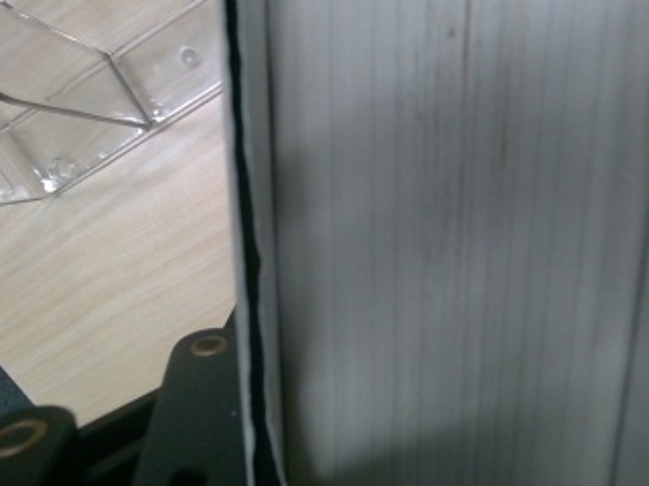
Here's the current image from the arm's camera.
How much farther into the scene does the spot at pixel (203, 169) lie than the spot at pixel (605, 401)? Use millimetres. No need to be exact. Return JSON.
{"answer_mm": 207}

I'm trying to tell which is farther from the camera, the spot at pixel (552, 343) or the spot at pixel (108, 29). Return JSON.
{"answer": "spot at pixel (108, 29)"}

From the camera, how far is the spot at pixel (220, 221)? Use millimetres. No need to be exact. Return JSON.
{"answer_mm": 267}

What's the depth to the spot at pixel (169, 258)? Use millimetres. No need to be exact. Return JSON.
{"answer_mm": 271}

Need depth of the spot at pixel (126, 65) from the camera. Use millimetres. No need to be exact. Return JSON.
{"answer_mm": 251}

